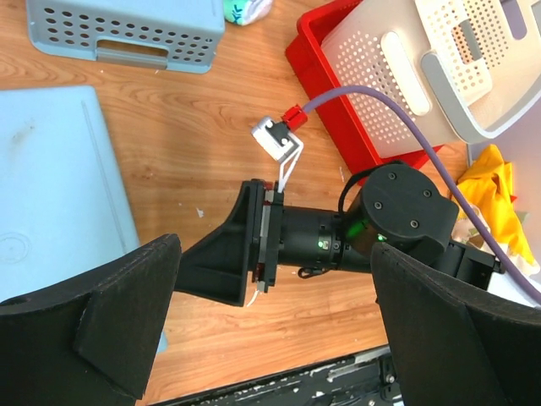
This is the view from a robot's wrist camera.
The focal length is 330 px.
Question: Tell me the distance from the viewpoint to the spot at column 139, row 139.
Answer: 40.6 centimeters

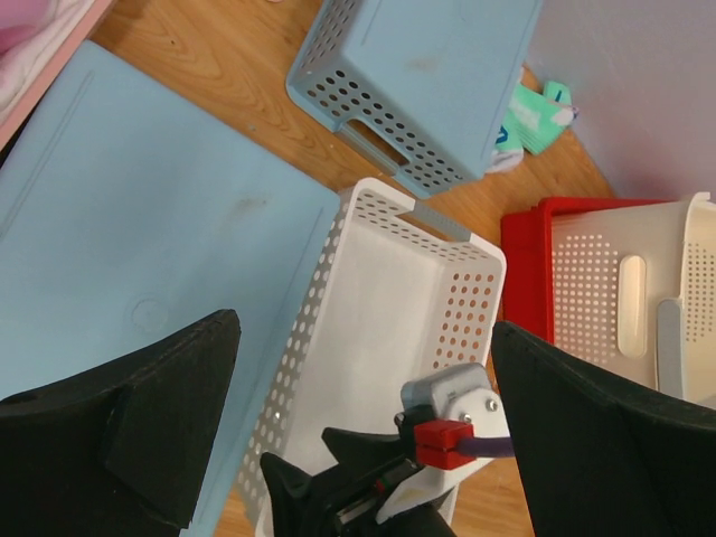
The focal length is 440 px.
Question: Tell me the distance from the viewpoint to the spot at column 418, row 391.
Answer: 19.9 centimeters

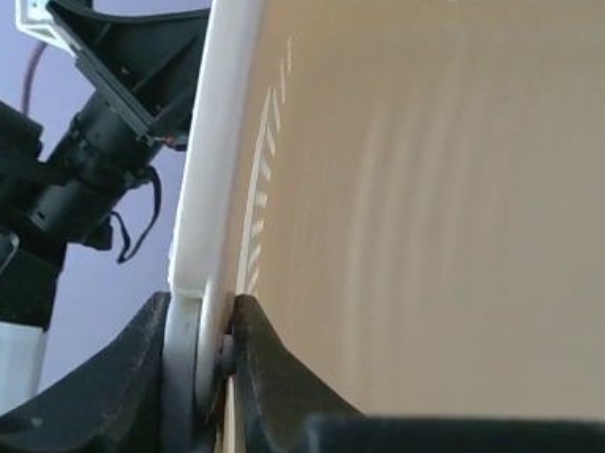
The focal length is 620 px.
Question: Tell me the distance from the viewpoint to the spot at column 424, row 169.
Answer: 27.4 centimeters

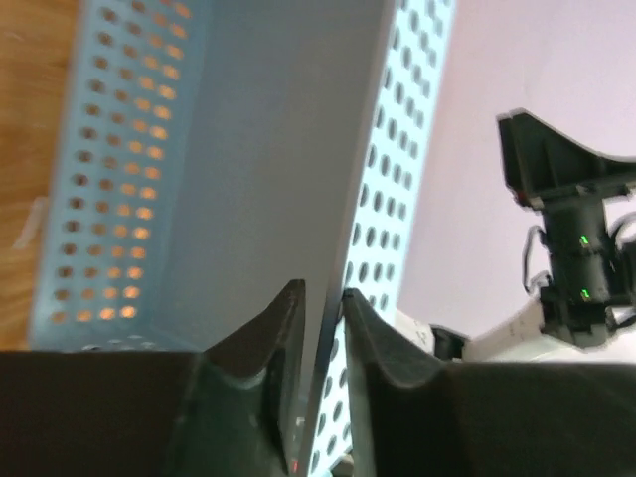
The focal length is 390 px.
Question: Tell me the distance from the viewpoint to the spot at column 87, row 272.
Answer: 21.6 centimeters

